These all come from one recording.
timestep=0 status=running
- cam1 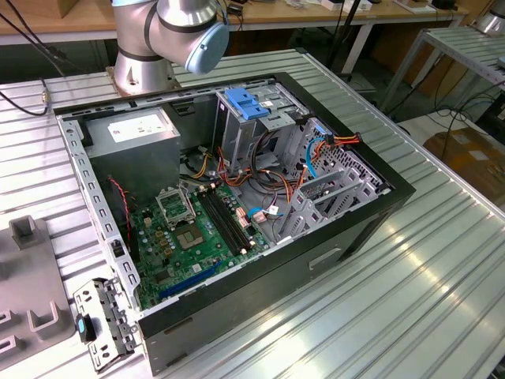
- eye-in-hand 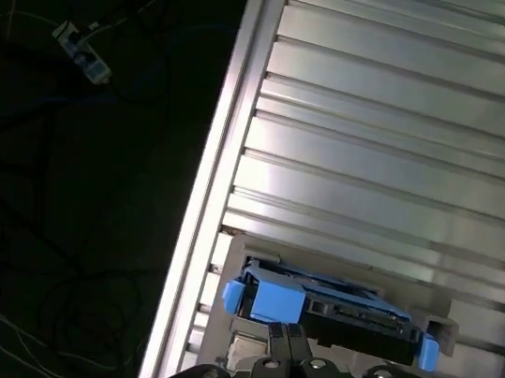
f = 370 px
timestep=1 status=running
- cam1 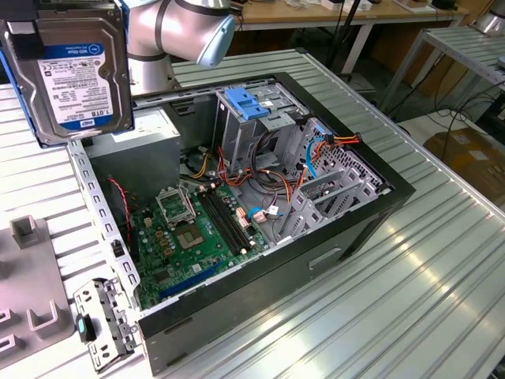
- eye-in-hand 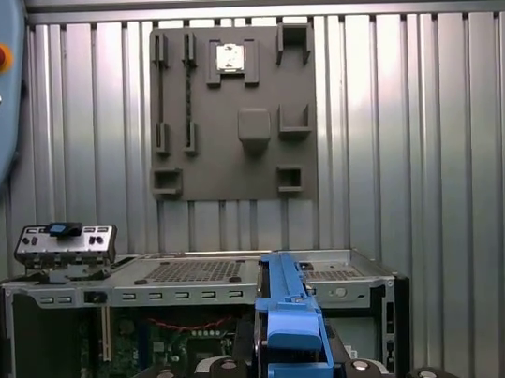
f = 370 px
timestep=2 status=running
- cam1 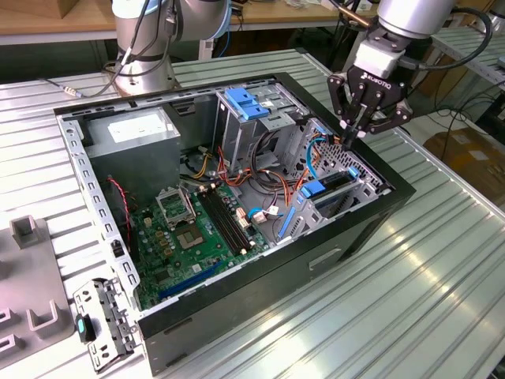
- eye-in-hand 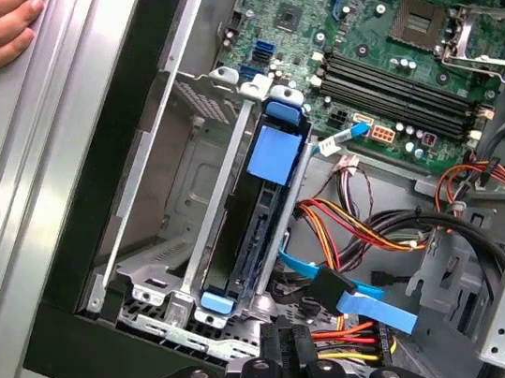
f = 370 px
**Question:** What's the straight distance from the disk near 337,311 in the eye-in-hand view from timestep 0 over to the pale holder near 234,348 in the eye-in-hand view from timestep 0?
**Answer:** roughly 16.6cm

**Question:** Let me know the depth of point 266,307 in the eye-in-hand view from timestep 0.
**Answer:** roughly 19.9cm

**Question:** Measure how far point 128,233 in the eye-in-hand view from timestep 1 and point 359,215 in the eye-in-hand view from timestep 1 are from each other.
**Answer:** roughly 29.8cm

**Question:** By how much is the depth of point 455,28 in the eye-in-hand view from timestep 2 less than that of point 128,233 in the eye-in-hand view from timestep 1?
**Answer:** 16.3cm

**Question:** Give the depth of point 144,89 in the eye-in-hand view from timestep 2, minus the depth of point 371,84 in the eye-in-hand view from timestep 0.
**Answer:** -19.0cm

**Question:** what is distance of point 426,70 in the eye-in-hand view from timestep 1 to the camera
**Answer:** roughly 47.2cm

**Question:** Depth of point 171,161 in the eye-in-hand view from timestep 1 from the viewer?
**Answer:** roughly 46.8cm

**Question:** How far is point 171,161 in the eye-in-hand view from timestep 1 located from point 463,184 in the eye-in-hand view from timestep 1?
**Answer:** roughly 37.5cm

